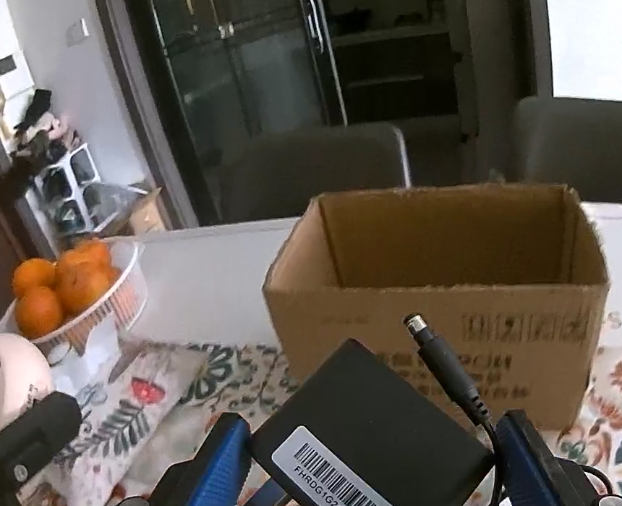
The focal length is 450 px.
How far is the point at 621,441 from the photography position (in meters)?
0.27

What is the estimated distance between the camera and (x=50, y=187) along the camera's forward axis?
1758 millimetres

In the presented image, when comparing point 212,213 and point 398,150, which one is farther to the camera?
point 212,213

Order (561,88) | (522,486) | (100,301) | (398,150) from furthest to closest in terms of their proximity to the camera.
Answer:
1. (561,88)
2. (398,150)
3. (100,301)
4. (522,486)

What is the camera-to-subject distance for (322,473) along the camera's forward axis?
0.304 ft

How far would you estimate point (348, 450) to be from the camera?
95 millimetres

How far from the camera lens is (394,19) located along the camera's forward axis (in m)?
2.95

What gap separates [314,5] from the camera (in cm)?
136.8

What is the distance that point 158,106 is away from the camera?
1.75 meters

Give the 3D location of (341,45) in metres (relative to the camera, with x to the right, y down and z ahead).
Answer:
(0.182, -1.569, 3.103)

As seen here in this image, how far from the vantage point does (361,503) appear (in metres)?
0.09

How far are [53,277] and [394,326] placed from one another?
513 millimetres

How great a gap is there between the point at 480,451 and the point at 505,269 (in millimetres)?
345

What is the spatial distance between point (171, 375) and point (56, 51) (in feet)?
6.12

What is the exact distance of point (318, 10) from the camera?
4.525 ft

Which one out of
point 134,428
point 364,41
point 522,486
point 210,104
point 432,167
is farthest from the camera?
point 364,41

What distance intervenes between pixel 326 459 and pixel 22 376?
0.371ft

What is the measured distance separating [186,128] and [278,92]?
43.6 centimetres

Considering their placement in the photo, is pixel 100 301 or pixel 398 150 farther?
pixel 398 150

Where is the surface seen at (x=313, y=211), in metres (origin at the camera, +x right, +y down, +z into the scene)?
(0.002, -0.038, 0.415)

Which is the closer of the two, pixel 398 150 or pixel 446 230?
pixel 446 230

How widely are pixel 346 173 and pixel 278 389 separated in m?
0.42

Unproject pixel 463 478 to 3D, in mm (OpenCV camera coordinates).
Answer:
(33, 50, 86)
